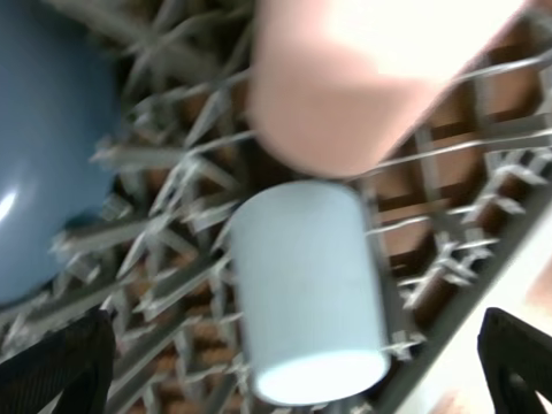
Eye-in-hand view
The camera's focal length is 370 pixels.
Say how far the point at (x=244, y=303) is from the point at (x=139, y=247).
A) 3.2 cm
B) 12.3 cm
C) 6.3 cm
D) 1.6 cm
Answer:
B) 12.3 cm
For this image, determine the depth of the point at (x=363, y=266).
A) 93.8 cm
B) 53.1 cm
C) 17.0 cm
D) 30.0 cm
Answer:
C) 17.0 cm
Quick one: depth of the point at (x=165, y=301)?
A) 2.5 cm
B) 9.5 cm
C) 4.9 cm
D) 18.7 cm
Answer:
D) 18.7 cm
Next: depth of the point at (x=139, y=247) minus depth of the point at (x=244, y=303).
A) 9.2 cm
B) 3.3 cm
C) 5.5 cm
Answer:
A) 9.2 cm
